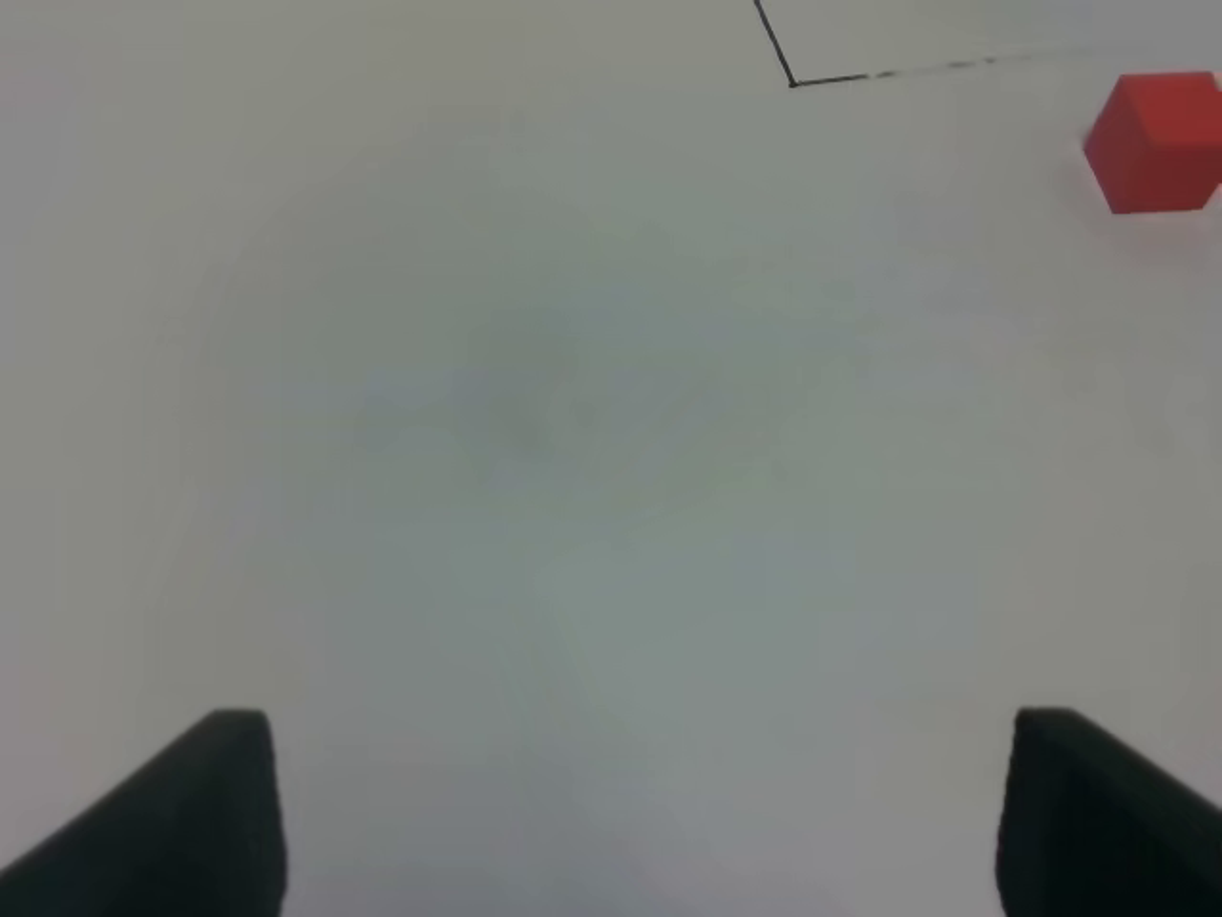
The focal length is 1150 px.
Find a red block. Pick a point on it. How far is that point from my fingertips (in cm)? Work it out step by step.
Where the fingertips would meet: pixel (653, 748), depth ≈ 12.4 cm
Red block: pixel (1156, 138), depth ≈ 43.9 cm
Ahead = object depth − fingertip depth = 43.9 − 12.4 = 31.5 cm
Right of the fingertips ≈ 19.7 cm
Down from the fingertips ≈ -15.3 cm
Distance = √(ahead² + right² + down²) = √(31.5² + 19.7² + (-15.3)²) = 40.2 cm
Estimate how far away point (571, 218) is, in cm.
45.6
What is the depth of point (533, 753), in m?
0.338
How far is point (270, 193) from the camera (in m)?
0.456
